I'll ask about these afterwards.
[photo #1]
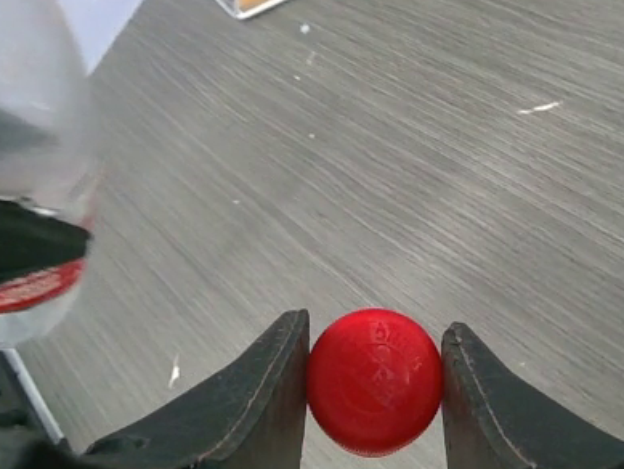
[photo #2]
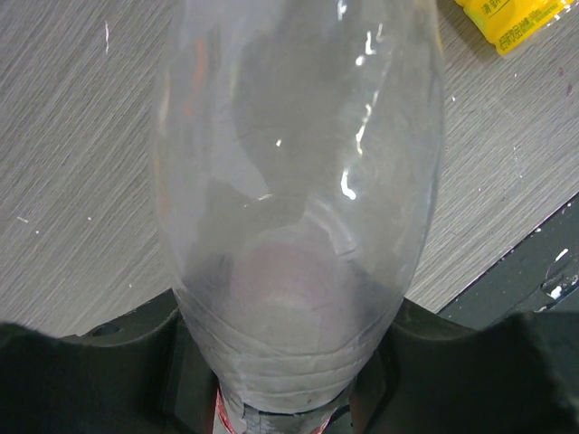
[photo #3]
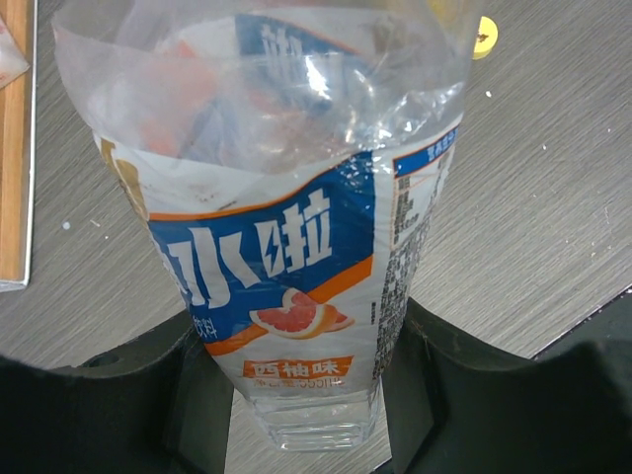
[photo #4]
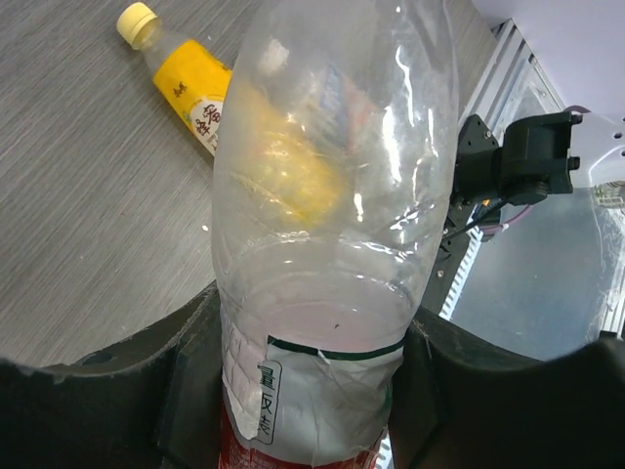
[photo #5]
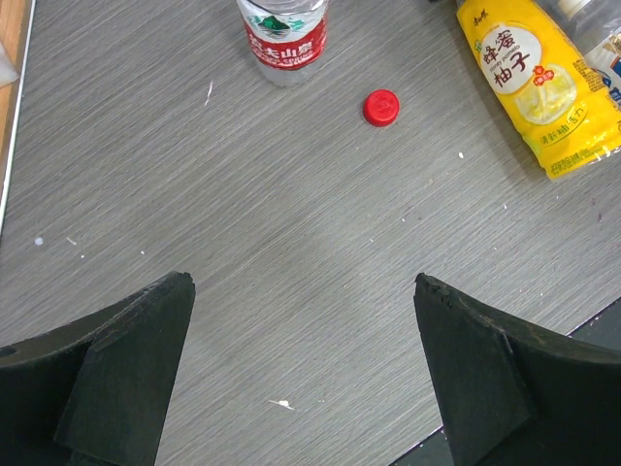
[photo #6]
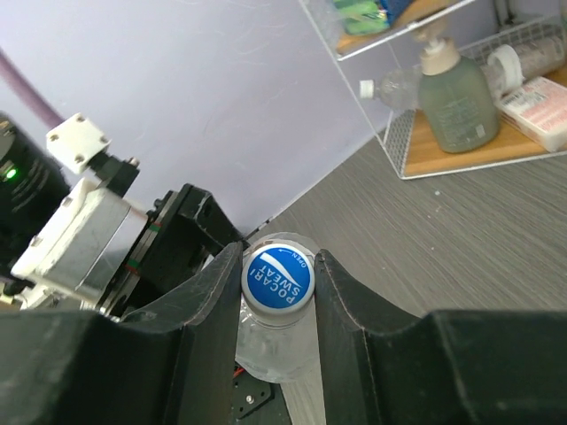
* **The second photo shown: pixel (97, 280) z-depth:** 0.336 meters
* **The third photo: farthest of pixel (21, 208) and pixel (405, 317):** pixel (21, 208)
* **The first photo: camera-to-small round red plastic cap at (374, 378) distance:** 0.131 meters
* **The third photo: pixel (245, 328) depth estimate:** 0.084 meters
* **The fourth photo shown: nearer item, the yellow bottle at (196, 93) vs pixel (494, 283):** the yellow bottle at (196, 93)
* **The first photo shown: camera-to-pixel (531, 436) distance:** 0.076 meters
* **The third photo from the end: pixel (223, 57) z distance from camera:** 0.350 meters
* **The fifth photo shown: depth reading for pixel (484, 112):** 0.349 meters
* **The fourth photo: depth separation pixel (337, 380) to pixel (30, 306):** 0.178 meters
